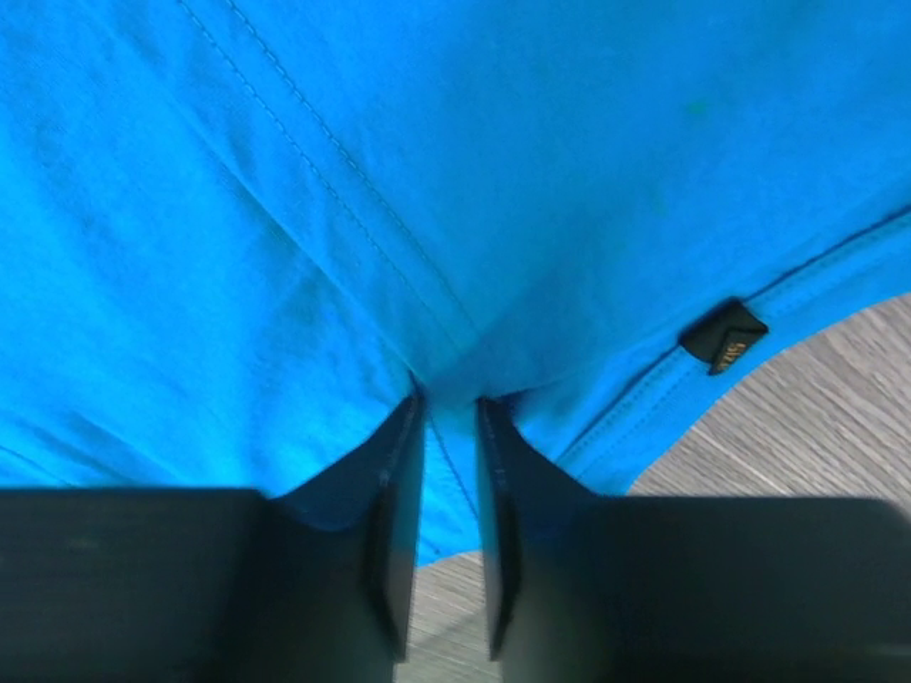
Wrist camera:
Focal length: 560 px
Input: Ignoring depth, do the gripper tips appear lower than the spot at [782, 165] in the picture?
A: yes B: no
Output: A: yes
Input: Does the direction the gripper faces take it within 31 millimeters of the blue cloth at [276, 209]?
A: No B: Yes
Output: A: No
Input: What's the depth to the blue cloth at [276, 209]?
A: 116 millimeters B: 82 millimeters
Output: A: 116 millimeters
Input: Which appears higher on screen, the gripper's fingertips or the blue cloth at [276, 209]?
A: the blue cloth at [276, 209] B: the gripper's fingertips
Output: A: the blue cloth at [276, 209]
